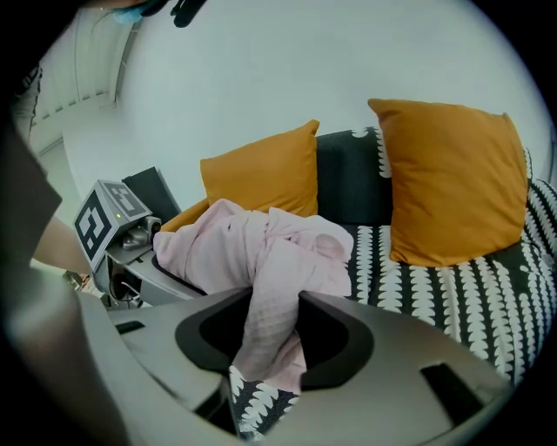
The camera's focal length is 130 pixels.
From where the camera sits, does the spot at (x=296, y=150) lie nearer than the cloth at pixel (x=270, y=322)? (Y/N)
N
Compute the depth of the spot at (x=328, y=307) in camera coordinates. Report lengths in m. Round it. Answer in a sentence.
Measured from the camera, the spot at (x=328, y=307) is 0.07 m away.
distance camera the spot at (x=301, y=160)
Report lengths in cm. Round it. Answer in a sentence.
Measured from the camera, the spot at (x=301, y=160) is 27 cm away.
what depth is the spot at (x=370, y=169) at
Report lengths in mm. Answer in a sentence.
From the viewpoint of this photo, the spot at (x=370, y=169) is 297 mm away.
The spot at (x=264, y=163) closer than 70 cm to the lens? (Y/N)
Y
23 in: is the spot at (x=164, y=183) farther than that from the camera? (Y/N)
Y
